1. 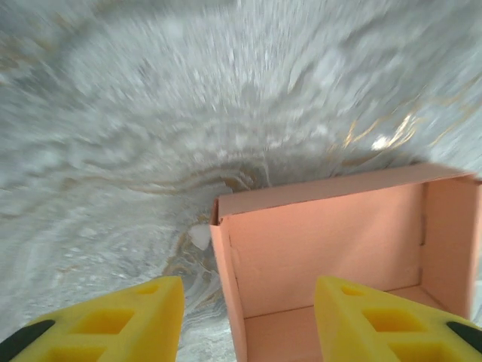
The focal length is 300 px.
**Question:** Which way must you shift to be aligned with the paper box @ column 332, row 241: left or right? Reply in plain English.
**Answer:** Right, judging by the image.

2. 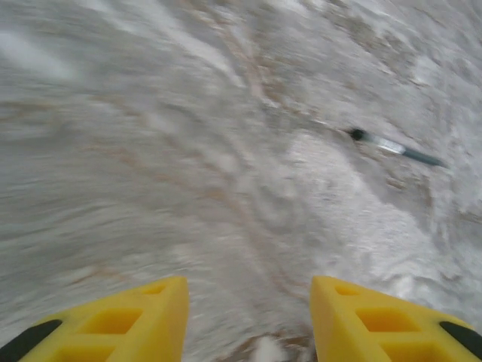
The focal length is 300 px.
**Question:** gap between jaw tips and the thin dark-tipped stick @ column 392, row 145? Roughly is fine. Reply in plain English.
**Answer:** Around 20 centimeters, I'd say.

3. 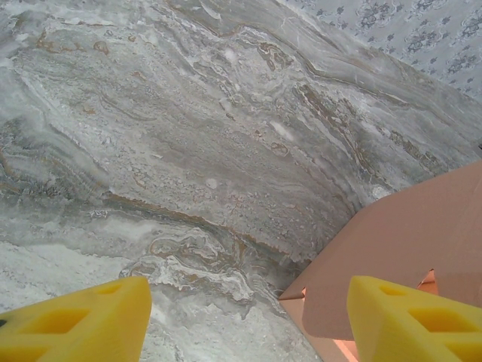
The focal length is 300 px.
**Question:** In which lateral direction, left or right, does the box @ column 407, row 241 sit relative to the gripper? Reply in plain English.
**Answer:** Going by the photo, right.

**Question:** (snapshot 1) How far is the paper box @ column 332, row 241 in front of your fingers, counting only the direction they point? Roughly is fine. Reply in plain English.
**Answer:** Close to 10 centimeters.

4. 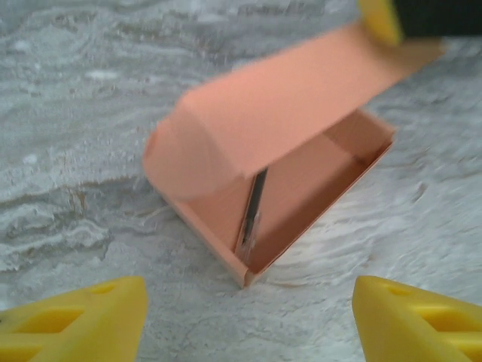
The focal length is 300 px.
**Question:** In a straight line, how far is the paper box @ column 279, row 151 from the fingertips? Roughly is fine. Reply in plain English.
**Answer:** That's about 5 centimeters.

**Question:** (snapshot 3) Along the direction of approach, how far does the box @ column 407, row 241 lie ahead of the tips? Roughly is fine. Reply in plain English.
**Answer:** It's 9 centimeters.

